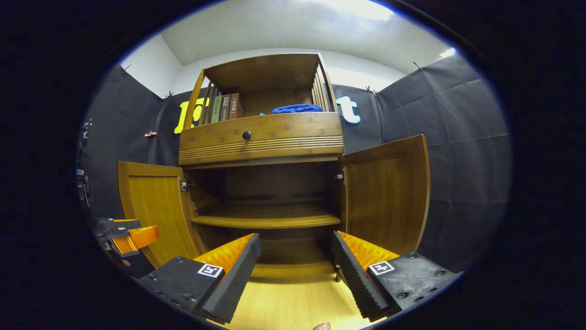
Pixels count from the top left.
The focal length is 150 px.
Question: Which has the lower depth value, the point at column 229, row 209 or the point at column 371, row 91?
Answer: The point at column 229, row 209

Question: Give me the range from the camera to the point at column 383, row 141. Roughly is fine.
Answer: 1.09 m

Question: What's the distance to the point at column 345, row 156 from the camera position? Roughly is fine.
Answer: 0.39 m

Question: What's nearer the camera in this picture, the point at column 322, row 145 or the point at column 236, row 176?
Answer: The point at column 322, row 145

